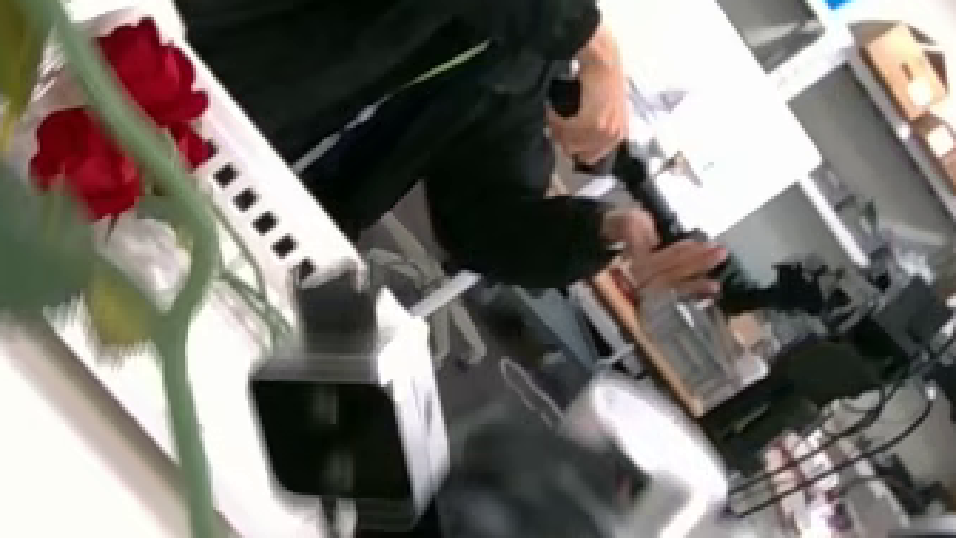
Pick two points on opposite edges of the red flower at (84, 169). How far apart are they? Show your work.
True size ≈ 9.1 cm
Endpoints: (39, 125), (126, 211)
Size in the image = √((126 - 39)² + (211 - 125)²) = 122 px
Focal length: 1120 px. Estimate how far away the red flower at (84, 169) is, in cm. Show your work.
Distance = focal length × true size / size in the image = 1120 × 9.1 / 122 = 83.5 cm
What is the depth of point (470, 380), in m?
3.97
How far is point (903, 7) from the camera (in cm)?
472.1
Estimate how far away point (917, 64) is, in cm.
440.1
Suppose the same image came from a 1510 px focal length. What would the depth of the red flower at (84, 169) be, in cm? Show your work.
Distance = focal length × true size / size in the image = 1510 × 9.1 / 122 = 112.6 cm
